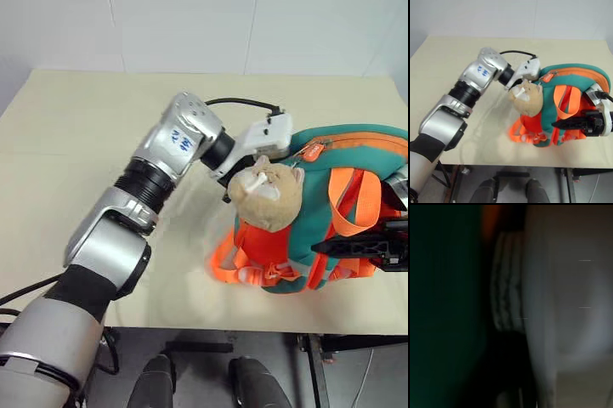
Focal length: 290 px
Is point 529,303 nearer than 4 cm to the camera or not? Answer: no
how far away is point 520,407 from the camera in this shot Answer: 6.2 cm
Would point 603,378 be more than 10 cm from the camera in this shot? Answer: no
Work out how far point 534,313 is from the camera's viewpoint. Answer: 5.8 cm
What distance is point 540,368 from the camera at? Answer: 6.0 cm
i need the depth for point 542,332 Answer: 5.8 cm
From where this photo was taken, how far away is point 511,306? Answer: 6.4 cm
